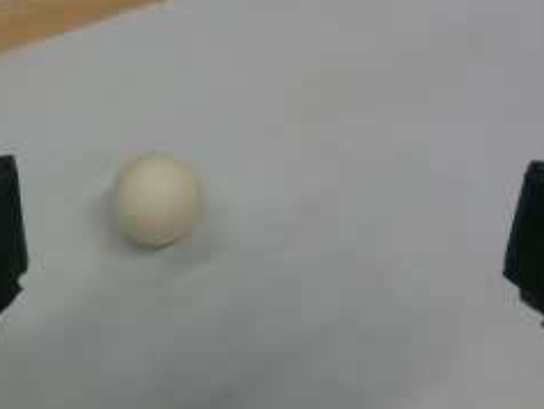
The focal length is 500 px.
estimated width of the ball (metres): 0.039
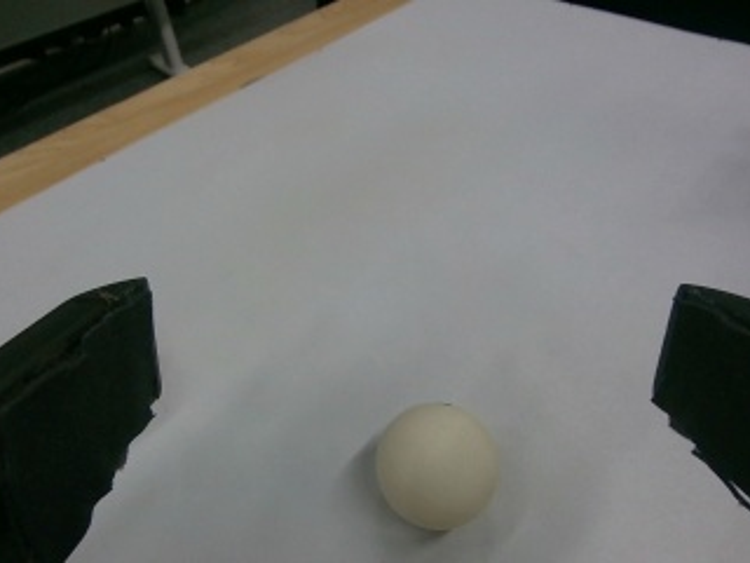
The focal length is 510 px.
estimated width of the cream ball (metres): 0.039
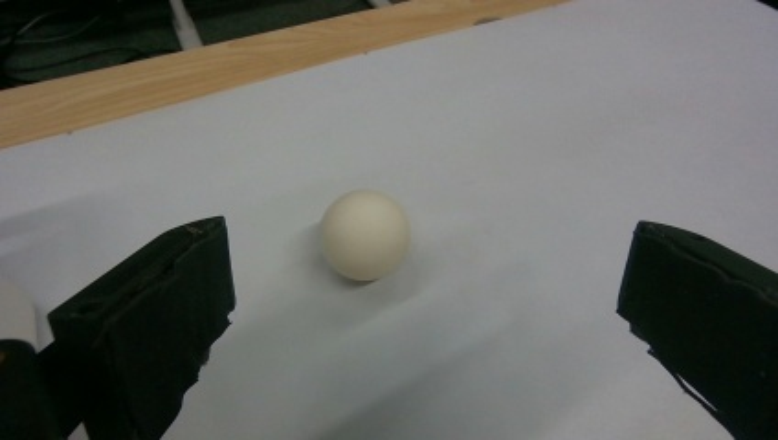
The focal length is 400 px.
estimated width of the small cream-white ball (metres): 0.038
